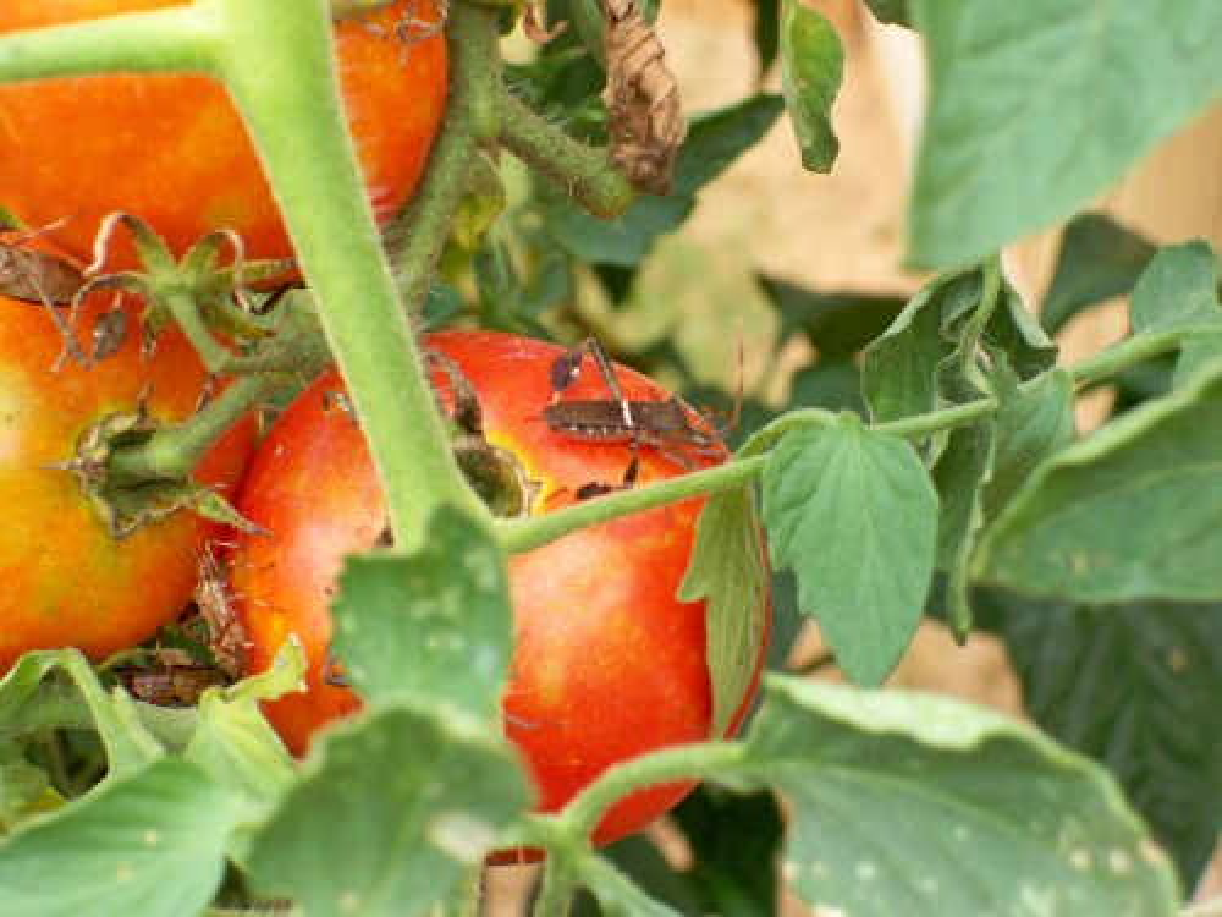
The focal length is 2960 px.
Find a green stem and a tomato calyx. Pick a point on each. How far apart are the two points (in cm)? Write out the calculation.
Green stem: at (626, 504), depth ≈ 30.8 cm
Tomato calyx: at (191, 289), depth ≈ 32.9 cm
Offset across the image ≈ 5.4 cm
Depth offset = 32.9 - 30.8 = 2.1 cm
Straight-line distance = sqrt(offset across the image^2 + depth offset^2) = sqrt(5.4^2 + 2.1^2) = 5.8 cm
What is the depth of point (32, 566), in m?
0.34
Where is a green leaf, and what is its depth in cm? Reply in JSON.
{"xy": [854, 539], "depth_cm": 32.2}
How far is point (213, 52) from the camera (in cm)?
28.9
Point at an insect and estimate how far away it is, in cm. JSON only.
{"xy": [626, 419], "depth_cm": 34.6}
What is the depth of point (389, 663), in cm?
26.2
